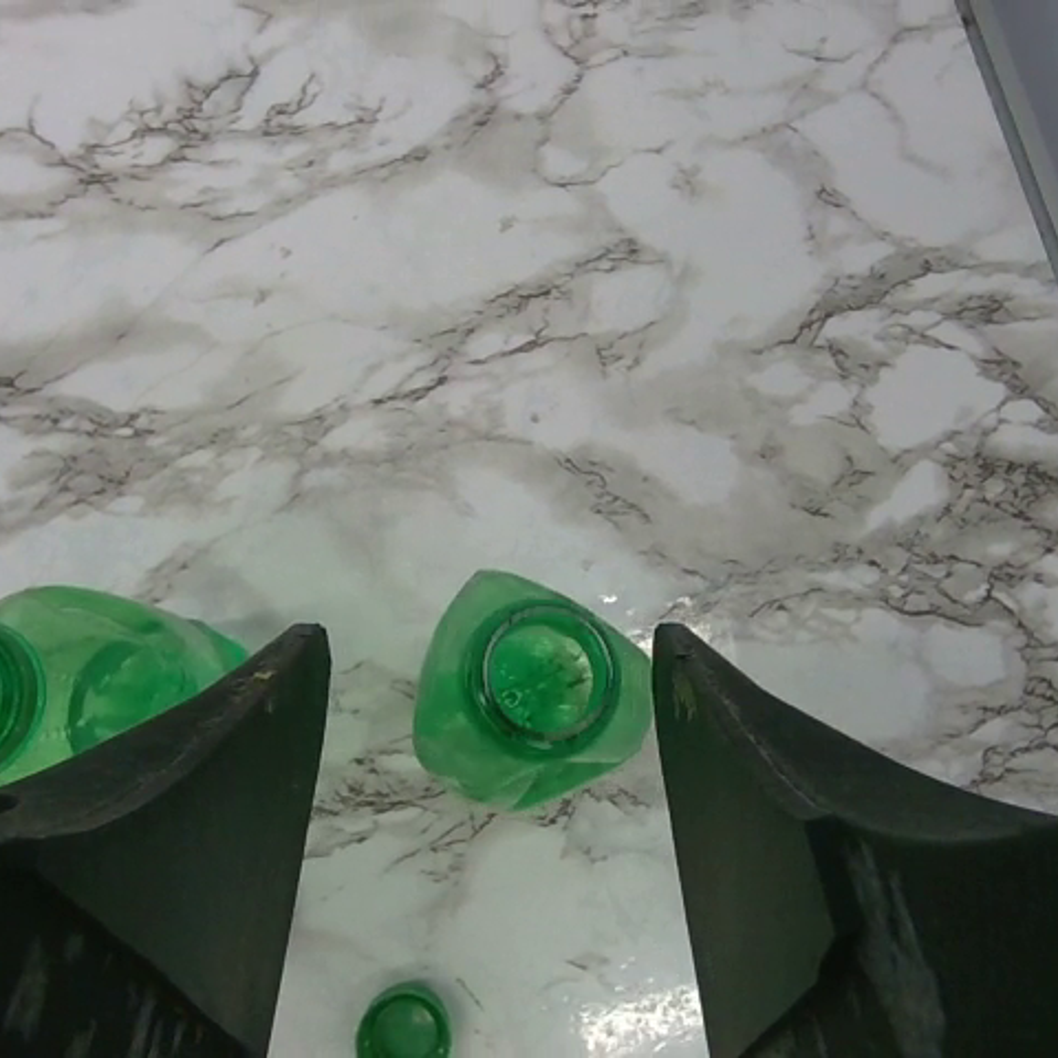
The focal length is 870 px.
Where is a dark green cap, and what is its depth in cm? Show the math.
Location: (408, 1023)
Endpoints: (362, 1020), (446, 1020)
Span in pixels = 446 - 362 = 84 px
True span ≈ 2.7 cm
Distance = focal length × true span / span in pixels = 870 × 2.7 / 84 = 28.0 cm
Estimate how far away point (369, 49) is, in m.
0.369
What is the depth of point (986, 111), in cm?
37.6
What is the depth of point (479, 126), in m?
0.363
